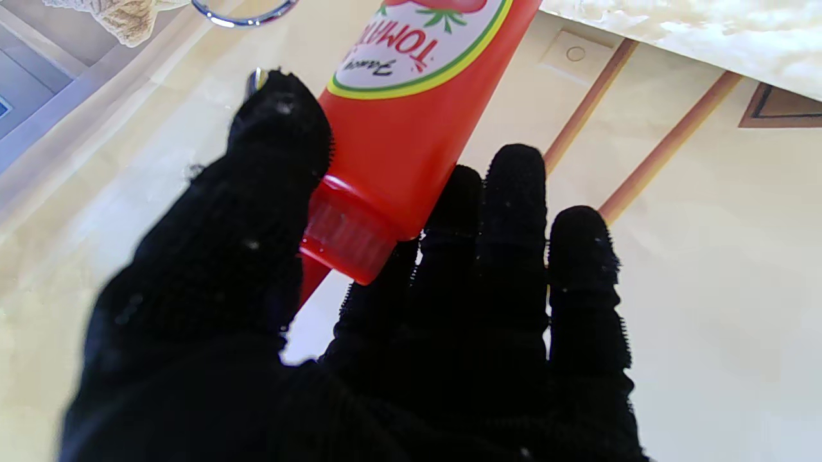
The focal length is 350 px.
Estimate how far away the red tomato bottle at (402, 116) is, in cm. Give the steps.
Physical size ≈ 4.9 cm
Opposite edges: (332, 79), (463, 149)
Apparent size = √((463 - 332)² + (149 - 79)²) = 149 px
Distance from the camera = focal length · physical size / apparent size = 350 · 4.9 / 149 = 11.5 cm
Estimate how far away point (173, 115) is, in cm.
29.4
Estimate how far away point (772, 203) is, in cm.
20.6
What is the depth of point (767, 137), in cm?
21.8
